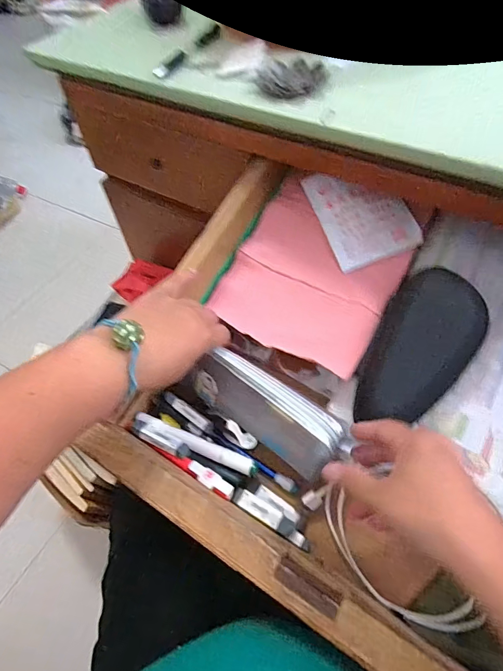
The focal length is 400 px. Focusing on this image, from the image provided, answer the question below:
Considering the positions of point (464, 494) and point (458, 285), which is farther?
point (458, 285)

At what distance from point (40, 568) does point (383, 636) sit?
2.748ft

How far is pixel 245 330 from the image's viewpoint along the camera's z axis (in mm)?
442

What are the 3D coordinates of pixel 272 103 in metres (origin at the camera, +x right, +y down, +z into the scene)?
(0.021, -0.233, 0.401)

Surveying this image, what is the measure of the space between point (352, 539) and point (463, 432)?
147mm

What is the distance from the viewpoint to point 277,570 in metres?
0.296

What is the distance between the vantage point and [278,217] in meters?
0.480

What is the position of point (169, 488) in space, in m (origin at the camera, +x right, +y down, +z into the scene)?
(-0.069, 0.128, 0.336)

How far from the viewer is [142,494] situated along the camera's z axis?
33.4 cm

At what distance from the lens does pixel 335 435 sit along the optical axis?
1.169ft

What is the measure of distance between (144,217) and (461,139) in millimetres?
535

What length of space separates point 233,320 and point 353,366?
0.138 metres

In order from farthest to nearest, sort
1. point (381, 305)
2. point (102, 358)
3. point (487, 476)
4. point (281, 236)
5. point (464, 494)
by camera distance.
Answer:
point (281, 236), point (381, 305), point (487, 476), point (102, 358), point (464, 494)

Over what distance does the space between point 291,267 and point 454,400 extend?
22.1 centimetres

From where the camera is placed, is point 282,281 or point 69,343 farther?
point 282,281

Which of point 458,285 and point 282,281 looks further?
point 282,281

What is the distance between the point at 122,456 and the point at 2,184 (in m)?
1.612

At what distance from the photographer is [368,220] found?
45.5 cm

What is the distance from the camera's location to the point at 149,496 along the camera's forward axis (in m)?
0.334

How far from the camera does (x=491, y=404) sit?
1.269 feet

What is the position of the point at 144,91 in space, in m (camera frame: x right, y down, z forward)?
(-0.123, -0.280, 0.460)

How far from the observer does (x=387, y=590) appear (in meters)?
0.354

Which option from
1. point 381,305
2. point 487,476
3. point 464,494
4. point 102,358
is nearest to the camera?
point 464,494
